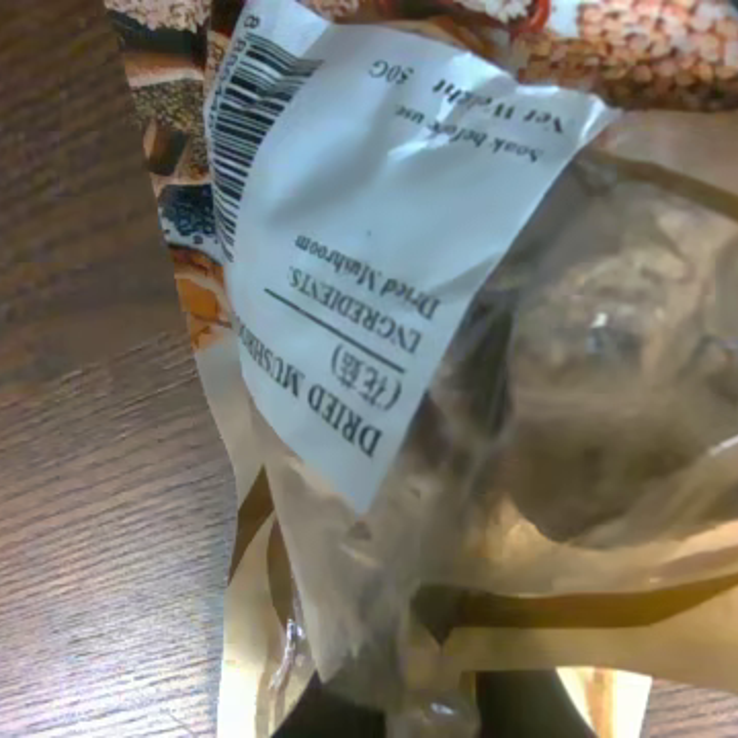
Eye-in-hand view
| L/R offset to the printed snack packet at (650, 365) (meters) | right by 0.024 |
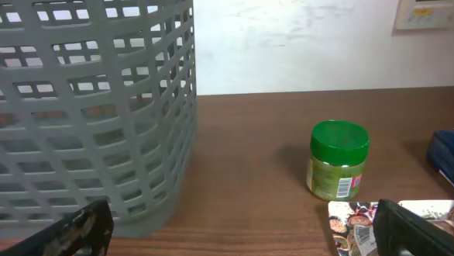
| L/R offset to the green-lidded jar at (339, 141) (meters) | right by 0.104 |
